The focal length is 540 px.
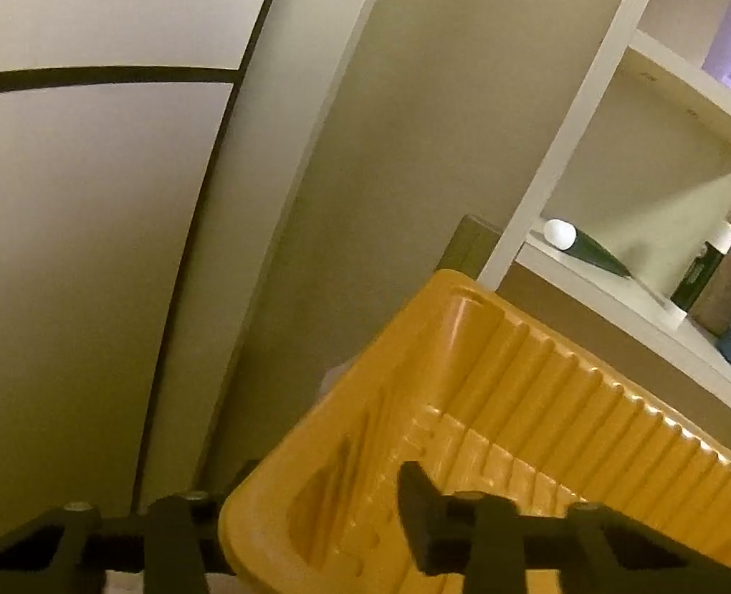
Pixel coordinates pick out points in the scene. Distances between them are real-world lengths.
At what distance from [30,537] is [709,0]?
0.41 meters

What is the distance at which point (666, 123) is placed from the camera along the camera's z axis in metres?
0.30

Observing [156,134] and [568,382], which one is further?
[156,134]

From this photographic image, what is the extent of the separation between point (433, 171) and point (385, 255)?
77 mm

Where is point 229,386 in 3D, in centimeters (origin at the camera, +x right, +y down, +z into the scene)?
(-13.4, 8.7, 51.3)

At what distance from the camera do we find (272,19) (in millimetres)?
328

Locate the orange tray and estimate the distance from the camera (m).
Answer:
[567, 404], 0.257 m

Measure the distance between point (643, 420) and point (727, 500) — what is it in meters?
0.08

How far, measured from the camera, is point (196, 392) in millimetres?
469

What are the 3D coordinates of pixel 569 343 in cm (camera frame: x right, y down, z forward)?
(10.4, 2.2, 25.9)

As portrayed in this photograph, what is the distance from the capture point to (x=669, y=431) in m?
0.25

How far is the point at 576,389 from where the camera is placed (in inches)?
10.02

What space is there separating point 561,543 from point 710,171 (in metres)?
0.32

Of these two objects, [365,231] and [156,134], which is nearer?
[156,134]

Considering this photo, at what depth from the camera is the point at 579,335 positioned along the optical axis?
32.6 cm

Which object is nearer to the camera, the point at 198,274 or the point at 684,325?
the point at 684,325

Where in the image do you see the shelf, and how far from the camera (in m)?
(674,333), 0.272 m

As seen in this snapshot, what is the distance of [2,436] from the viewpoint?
283 millimetres

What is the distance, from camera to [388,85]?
1.190 ft
